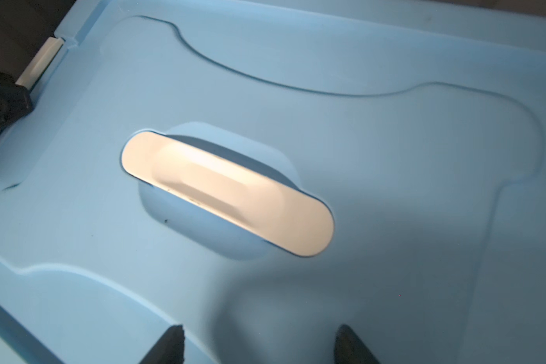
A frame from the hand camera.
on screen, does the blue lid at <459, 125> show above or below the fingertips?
In the camera image, the blue lid at <459, 125> is above the fingertips.

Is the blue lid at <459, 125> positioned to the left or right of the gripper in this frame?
Right.

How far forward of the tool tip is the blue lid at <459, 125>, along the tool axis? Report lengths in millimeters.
The blue lid at <459, 125> is 46 mm ahead.

